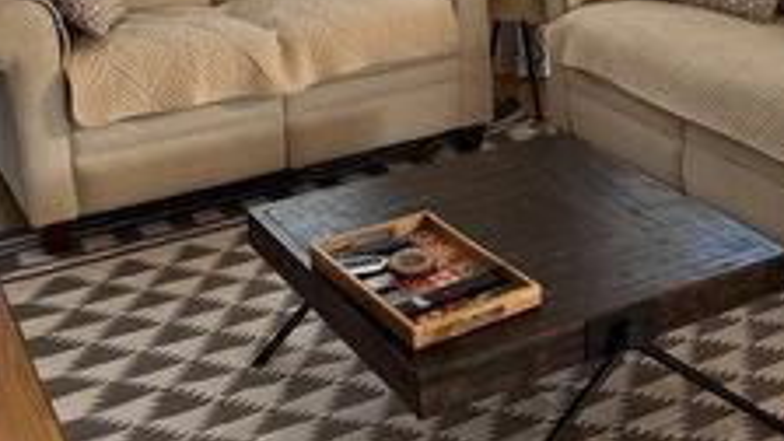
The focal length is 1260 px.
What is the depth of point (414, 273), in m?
2.107
